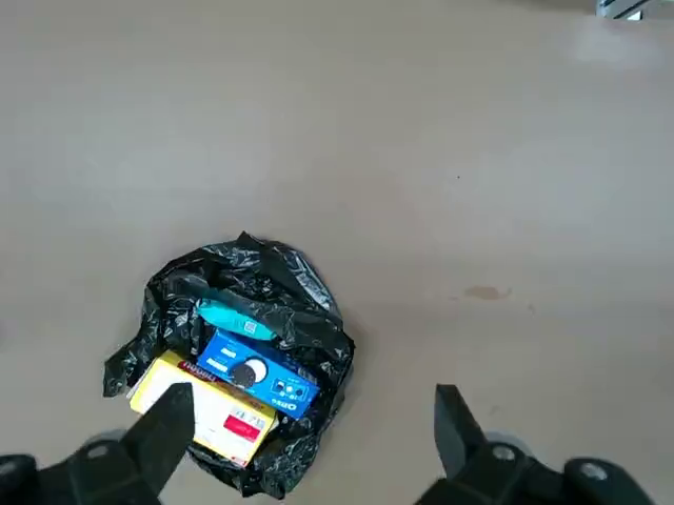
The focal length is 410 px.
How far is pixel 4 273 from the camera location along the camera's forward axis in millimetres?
604

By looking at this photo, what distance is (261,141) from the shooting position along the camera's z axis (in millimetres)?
613

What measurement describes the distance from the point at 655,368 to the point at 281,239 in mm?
682

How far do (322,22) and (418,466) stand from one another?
72.9 cm

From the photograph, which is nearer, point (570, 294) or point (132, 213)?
point (132, 213)

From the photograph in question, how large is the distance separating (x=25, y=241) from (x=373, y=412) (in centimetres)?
59.8

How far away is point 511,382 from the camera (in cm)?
68.7

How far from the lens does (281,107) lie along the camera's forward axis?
61.1 centimetres

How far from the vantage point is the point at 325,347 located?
553 mm

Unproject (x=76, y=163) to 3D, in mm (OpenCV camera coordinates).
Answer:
(-386, -140, 596)

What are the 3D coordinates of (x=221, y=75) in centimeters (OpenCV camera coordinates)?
(-17.3, -27.0, 59.9)

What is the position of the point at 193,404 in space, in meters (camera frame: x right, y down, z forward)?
(-0.052, 0.052, 0.146)

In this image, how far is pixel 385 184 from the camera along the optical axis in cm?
63.5

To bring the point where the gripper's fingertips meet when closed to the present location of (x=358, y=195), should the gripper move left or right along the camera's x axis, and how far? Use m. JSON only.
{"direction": "right", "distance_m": 0.039}

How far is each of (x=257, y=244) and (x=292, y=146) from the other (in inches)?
6.39

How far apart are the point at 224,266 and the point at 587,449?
2.275ft

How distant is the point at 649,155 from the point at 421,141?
38.2 centimetres

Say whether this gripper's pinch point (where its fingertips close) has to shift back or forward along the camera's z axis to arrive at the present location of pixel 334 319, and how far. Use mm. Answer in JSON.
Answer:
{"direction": "forward", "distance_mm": 447}

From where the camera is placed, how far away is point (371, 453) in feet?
2.238

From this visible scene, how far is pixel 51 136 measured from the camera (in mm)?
589

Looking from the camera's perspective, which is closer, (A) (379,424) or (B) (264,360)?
(B) (264,360)

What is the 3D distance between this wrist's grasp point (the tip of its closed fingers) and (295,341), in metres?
0.395

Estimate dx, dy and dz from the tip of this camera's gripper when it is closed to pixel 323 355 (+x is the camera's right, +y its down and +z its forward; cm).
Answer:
(-1.5, 10.2, 48.7)

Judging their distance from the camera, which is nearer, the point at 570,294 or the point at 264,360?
the point at 264,360

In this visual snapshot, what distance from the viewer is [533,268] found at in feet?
2.195
